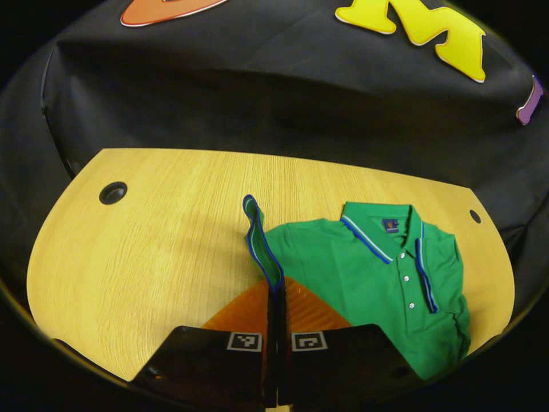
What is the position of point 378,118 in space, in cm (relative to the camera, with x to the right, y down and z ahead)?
(19.0, -18.3, 26.0)

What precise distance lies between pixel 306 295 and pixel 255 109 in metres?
0.291

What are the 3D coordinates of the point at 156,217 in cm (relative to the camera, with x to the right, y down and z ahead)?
(-14.7, 1.6, 19.5)

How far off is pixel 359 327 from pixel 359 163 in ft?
1.204

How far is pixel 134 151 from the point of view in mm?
265

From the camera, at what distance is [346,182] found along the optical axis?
301mm

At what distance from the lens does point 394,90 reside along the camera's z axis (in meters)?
0.205

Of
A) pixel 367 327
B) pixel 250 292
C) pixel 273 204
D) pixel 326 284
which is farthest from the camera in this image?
pixel 273 204

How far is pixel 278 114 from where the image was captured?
26.5 centimetres

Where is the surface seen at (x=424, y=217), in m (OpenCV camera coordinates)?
(0.311, 0.025, 0.285)

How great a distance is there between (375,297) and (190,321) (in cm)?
19.7

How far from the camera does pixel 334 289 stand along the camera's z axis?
0.168 m

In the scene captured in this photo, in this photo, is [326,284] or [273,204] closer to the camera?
[326,284]

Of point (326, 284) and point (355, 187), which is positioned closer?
point (326, 284)

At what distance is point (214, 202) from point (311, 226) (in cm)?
13.0

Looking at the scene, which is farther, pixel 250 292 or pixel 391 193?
pixel 391 193

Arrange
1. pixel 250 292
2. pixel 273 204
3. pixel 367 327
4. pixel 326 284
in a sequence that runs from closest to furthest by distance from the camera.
1. pixel 367 327
2. pixel 250 292
3. pixel 326 284
4. pixel 273 204

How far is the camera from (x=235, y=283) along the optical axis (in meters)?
0.163

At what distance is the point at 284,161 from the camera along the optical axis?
30.8 cm

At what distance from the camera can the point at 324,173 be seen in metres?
0.307

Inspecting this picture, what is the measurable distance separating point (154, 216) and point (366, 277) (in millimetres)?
274

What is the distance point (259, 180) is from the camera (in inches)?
10.57
